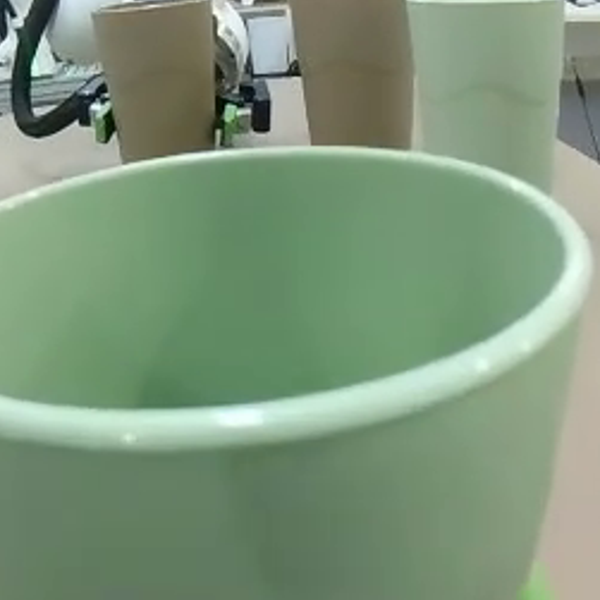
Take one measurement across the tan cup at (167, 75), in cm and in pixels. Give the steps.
Real span ~ 7.6 cm
Endpoints: (107, 85), (214, 69)
Span in the image = sqrt((214 - 107)**2 + (85 - 69)**2) = 108 px
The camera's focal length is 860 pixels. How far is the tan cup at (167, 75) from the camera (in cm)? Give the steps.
Distance = focal length * real span / span in the image = 860 * 7.6 / 108 = 60.5 cm
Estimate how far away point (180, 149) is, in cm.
61.3
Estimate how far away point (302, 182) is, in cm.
12.2
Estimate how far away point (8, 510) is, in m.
0.069
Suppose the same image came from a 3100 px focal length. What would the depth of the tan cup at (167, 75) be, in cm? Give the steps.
Distance = focal length * real span / span in the image = 3100 * 7.6 / 108 = 218.1 cm
